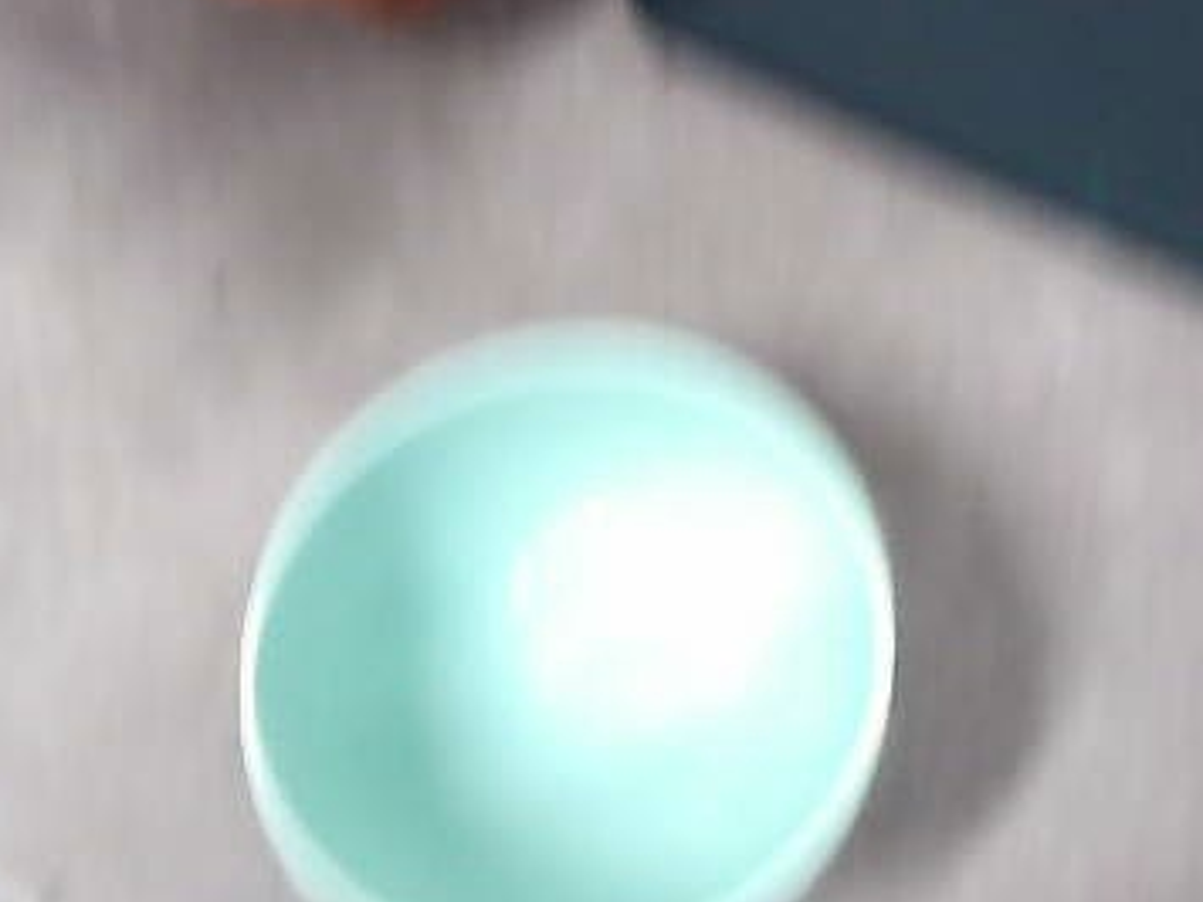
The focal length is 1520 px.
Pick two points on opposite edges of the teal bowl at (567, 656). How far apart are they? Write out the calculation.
Real span ≈ 12.4 cm
Opposite edges: (242, 669), (892, 669)
Span in pixels = 892 − 242 = 650 px
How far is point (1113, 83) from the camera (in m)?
0.316
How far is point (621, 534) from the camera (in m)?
0.330
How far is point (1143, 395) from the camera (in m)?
0.300
